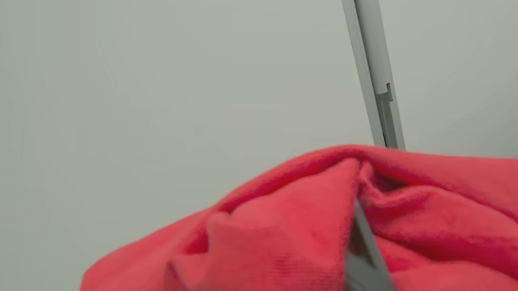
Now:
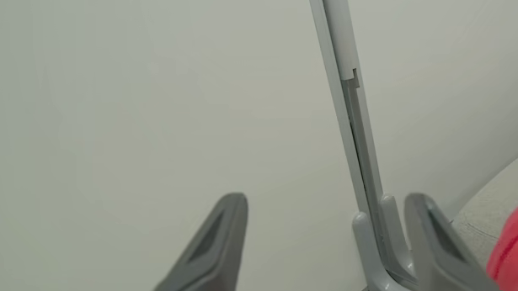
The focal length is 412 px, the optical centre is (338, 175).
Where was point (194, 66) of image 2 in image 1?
[239, 83]
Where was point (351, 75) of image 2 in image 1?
[385, 89]
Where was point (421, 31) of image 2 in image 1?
[453, 44]
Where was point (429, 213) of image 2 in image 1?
moved
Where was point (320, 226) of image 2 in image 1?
hidden
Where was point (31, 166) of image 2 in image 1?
[96, 176]
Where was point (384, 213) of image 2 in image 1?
hidden
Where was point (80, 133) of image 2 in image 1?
[138, 145]
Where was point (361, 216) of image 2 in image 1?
hidden
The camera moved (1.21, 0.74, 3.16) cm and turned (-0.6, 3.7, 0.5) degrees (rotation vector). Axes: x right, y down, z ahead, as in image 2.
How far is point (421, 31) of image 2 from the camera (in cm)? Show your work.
Same point in image 1: (453, 44)
Lens distortion: small
With the camera's turn undone = (453, 44) rotated by (0.6, -3.7, -0.5) degrees = (424, 40)
Parallax in y = 40 - 31 = 9 px, too small to triangulate
Estimated depth ~ 81.5 cm
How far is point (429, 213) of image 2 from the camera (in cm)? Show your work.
Same point in image 1: it moved, so can't triangulate
Estimated depth ~ 8.9 cm
